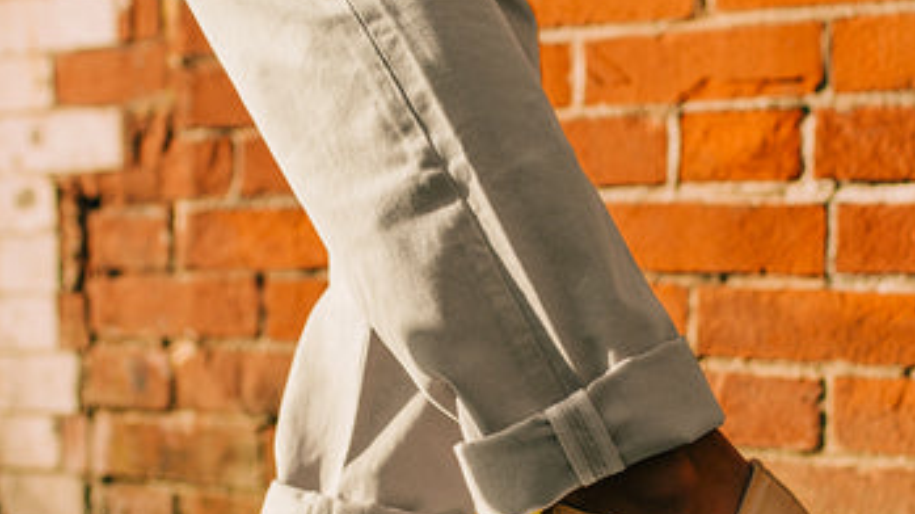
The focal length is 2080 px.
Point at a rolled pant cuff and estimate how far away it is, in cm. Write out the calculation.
Location: (591, 434)
Edges: (470, 491), (703, 378)
Apparent size = √((703 − 470)² + (491 − 378)²) = 259 px
True size ≈ 13.3 cm
Distance from the camera = focal length × true size / apparent size = 2080 × 13.3 / 259 = 106.8 cm
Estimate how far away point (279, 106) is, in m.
1.092
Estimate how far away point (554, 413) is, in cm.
105.8
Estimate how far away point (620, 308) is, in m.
1.066
